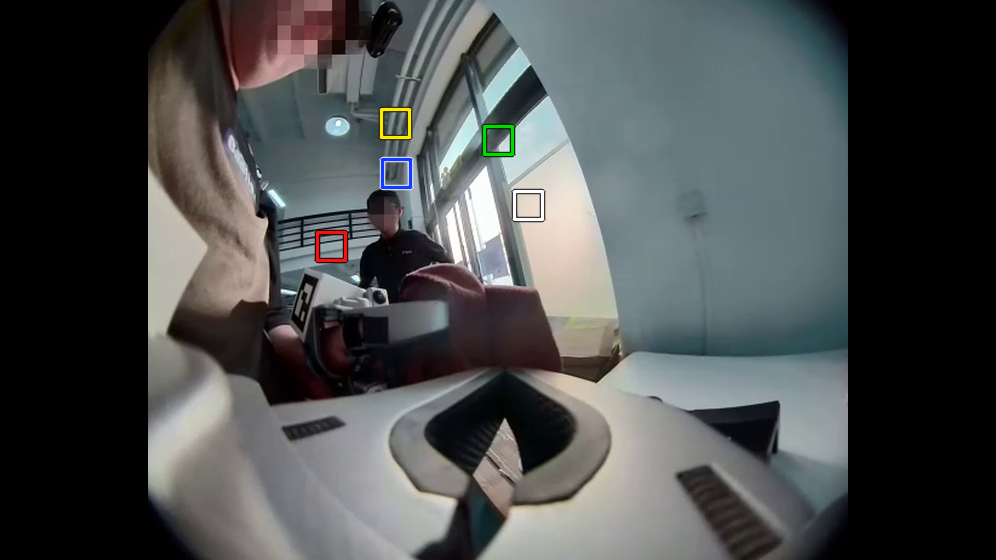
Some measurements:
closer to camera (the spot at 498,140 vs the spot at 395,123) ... The spot at 498,140.
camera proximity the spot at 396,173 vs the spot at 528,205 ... The spot at 528,205.
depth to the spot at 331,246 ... 3.30 m.
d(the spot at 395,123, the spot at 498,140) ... 3.03 m.
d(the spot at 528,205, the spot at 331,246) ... 4.46 m.
